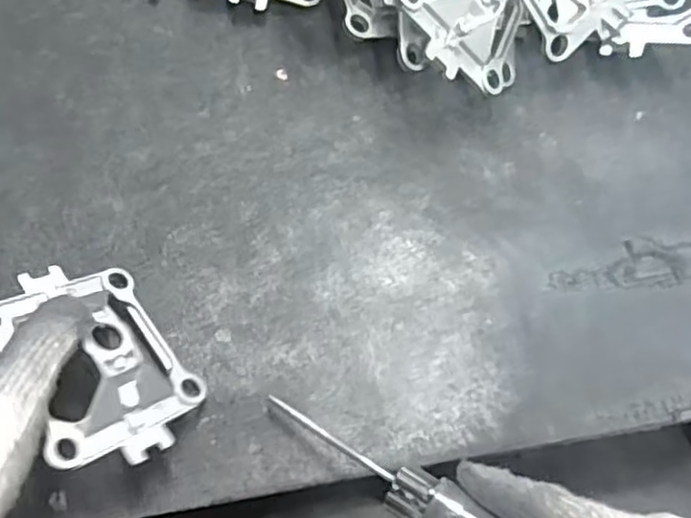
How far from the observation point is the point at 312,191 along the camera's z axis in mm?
460

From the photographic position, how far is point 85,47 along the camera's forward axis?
1.582ft

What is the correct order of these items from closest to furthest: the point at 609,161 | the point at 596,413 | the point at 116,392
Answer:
the point at 116,392
the point at 596,413
the point at 609,161

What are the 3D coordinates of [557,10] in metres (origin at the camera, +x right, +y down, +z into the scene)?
(0.140, -0.164, 0.464)

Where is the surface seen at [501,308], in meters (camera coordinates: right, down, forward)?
(0.098, 0.031, 0.442)

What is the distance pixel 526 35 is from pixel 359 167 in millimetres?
155

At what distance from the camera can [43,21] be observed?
485 mm

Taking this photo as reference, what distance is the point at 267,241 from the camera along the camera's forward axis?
448 millimetres

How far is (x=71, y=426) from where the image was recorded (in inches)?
13.90

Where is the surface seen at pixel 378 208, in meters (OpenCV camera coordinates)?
(0.021, -0.033, 0.459)

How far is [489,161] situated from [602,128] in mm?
82

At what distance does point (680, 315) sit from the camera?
1.452ft

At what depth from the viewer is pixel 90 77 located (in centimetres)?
47.6

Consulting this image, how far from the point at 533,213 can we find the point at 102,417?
290 mm

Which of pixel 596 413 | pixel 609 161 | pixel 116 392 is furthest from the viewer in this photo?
pixel 609 161

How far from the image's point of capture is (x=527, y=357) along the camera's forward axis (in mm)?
434

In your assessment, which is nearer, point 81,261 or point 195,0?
point 81,261

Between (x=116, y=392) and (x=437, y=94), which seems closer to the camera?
(x=116, y=392)

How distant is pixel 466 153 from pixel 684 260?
155 millimetres

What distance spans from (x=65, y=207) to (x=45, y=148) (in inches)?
1.80

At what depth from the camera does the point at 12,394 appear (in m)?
0.322

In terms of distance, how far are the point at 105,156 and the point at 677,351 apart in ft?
1.259

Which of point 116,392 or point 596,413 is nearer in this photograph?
point 116,392
